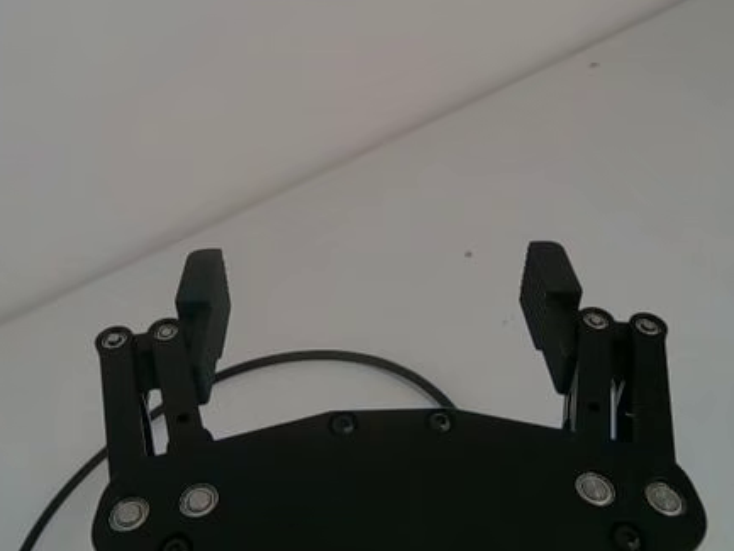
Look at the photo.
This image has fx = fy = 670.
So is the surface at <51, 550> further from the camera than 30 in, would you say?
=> no
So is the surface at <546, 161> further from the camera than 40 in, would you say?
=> no
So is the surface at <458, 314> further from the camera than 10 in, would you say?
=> yes
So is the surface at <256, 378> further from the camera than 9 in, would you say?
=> yes
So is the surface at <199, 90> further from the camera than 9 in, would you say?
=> yes
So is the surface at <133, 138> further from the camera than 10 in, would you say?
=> yes
